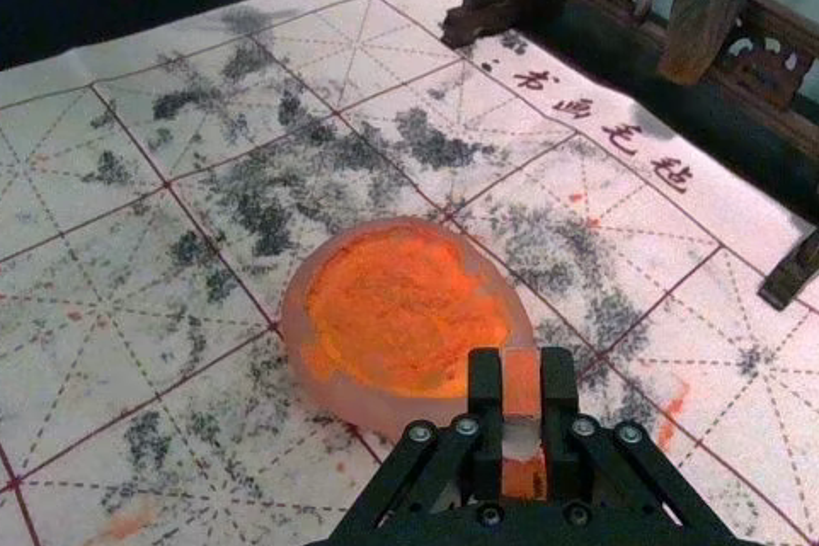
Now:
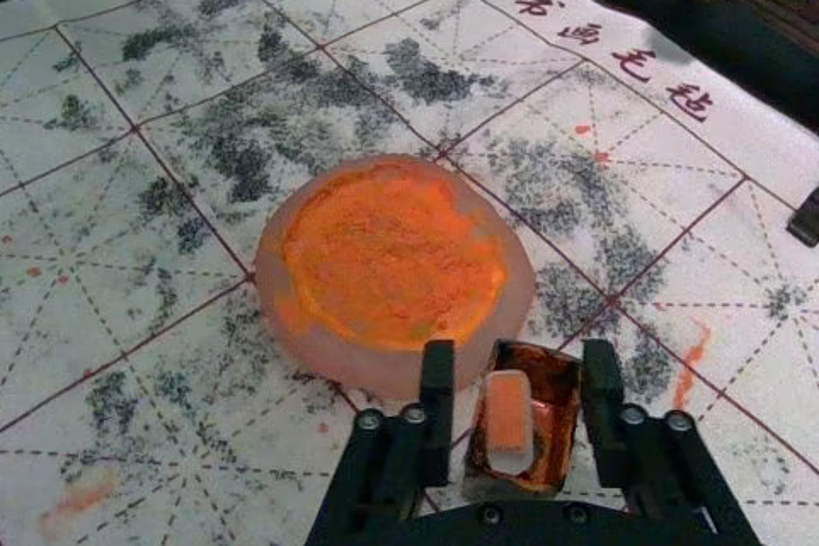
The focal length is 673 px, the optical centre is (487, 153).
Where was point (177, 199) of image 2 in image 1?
[206, 252]
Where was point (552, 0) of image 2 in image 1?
[548, 75]
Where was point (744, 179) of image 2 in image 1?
[720, 247]
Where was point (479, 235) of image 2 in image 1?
[483, 293]
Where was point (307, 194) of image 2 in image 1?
[328, 251]
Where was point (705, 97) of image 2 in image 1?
[686, 170]
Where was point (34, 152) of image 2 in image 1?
[73, 203]
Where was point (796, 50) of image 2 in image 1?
[767, 128]
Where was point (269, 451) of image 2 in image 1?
[292, 488]
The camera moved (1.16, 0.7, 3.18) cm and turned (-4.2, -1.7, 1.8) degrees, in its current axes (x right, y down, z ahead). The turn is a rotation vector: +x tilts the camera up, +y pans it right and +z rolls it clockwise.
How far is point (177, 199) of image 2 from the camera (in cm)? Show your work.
In image 1: (206, 252)
Lens distortion: small
Corrected for the turn = (206, 252) rotated by (4.2, 1.7, -1.8) degrees = (234, 209)
Disparity in x = 234 - 177 = 57 px
Pixels from centre = 234 - 487 = -253 px
Depth = (focal length * move right - pixels from centre * move ahead) / disparity = (673 * 1.16 - (-253) * 3.18) / 57 = (780.68 - (-804.54)) / 57 = 1585.22 / 57 = 27.8 cm
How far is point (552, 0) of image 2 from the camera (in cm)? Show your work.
In image 1: (548, 75)
Lens distortion: small
Corrected for the turn = (548, 75) rotated by (4.2, 1.7, -1.8) degrees = (566, 22)
Disparity in y = 22 - 0 = 22 px
Pixels from centre = 22 - 153 = -131 px
Depth = (focal length * move down - pixels from centre * move ahead) / disparity = (673 * 0.7 - (-131) * 3.18) / 22 = (471.1 - (-416.58)) / 22 = 887.68 / 22 = 40.3 cm
